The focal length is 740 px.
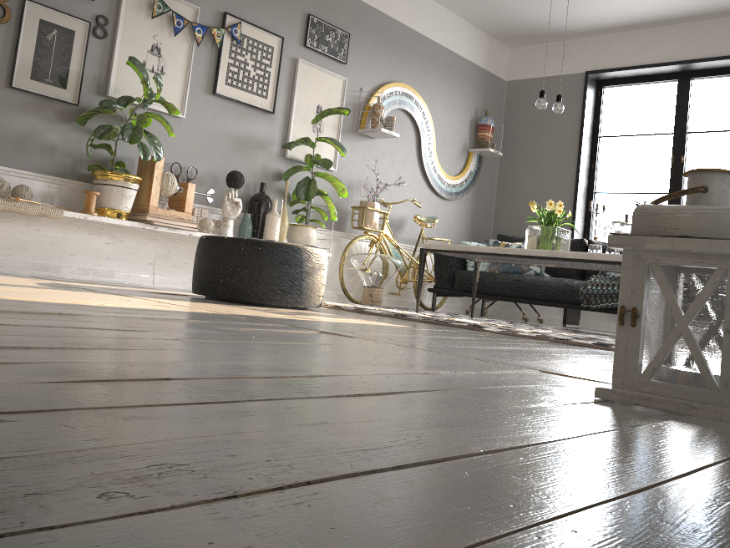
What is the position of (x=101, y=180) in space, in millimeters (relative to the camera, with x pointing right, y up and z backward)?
(-1566, 553, -4338)

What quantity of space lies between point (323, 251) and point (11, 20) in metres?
2.23

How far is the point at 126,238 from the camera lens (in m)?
4.77

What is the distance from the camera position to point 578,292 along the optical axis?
5.63m

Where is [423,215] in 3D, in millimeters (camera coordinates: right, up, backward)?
(573, 567, -7189)

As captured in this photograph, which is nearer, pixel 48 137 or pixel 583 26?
pixel 48 137

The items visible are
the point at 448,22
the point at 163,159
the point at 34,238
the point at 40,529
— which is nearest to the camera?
the point at 40,529

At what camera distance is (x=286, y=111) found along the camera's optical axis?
5.73 metres

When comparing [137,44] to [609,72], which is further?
[609,72]

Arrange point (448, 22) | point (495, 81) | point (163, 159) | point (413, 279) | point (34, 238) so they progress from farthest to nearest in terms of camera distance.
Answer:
point (495, 81) > point (448, 22) > point (413, 279) > point (163, 159) > point (34, 238)

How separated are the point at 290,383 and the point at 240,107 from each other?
4.49 metres

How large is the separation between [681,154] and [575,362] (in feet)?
17.8

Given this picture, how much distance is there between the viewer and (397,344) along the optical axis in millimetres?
2261

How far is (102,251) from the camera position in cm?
465

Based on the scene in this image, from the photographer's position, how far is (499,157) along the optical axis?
8.16m

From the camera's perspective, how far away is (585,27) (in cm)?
732

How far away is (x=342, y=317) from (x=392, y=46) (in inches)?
148

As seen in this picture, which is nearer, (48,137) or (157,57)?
(48,137)

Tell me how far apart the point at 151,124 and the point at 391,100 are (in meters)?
2.51

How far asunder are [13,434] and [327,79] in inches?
222

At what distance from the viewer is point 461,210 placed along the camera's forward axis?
7680 millimetres

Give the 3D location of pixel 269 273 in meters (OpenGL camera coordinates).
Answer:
(-0.49, 0.00, -3.76)

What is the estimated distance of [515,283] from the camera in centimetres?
600
